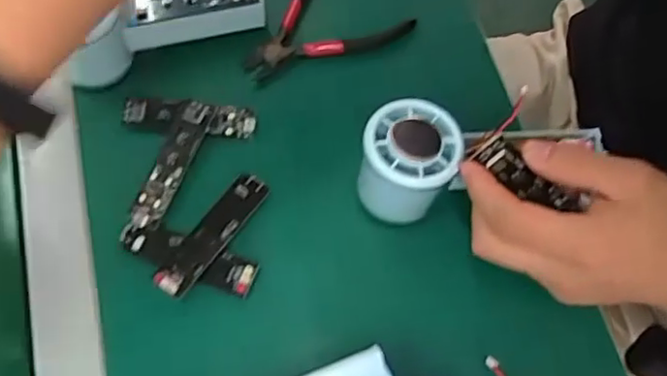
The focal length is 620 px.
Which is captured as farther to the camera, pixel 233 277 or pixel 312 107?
pixel 312 107

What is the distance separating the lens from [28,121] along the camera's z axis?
259mm

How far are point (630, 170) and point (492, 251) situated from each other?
81 millimetres

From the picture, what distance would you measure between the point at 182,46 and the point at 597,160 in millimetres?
288

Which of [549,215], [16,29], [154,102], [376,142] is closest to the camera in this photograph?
[16,29]

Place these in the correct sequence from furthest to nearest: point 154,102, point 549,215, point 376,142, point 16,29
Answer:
point 154,102 → point 376,142 → point 549,215 → point 16,29

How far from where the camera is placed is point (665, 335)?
37.3 centimetres

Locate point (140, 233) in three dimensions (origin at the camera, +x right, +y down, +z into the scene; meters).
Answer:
(-0.124, 0.029, 0.397)

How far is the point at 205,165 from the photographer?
0.412 m

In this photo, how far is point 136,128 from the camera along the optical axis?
1.420 ft

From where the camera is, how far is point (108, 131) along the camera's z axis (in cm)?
44.9

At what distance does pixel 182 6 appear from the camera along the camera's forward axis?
0.419 metres

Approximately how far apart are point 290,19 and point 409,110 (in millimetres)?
140

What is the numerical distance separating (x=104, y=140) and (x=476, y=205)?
0.274 meters

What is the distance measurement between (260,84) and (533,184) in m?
0.196

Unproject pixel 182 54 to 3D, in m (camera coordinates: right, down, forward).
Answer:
(-0.109, -0.097, 0.447)

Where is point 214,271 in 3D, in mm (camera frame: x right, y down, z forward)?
(-74, 52, 383)

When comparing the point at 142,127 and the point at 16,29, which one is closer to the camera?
the point at 16,29

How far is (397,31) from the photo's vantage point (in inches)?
17.47

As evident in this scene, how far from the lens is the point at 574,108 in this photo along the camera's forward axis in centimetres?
54.5

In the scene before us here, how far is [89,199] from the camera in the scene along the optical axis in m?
0.453

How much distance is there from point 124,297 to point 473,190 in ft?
0.833

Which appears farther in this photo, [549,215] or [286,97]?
[286,97]
